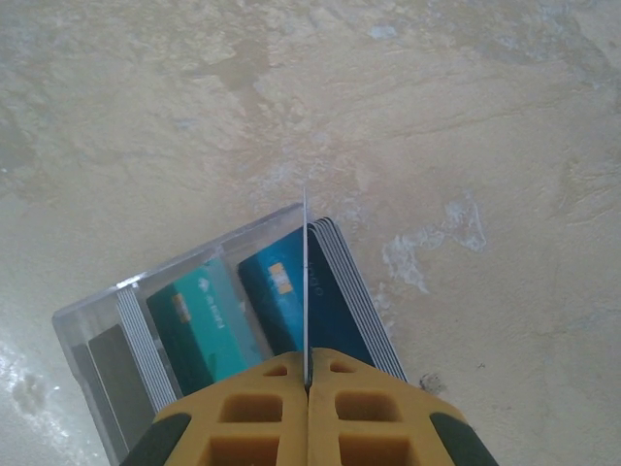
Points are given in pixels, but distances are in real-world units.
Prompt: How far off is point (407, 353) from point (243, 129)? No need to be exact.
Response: About 0.14 metres.

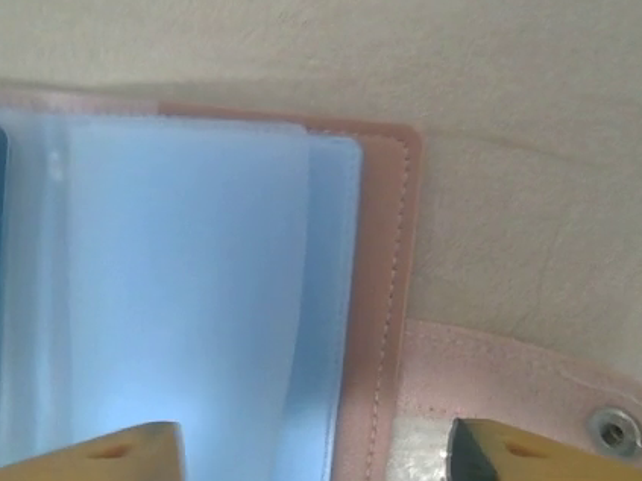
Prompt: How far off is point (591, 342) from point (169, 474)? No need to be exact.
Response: About 0.09 metres.

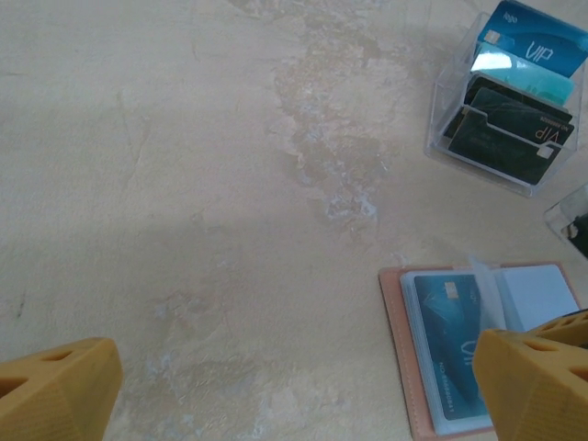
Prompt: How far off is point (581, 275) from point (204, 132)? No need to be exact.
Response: About 0.32 metres.

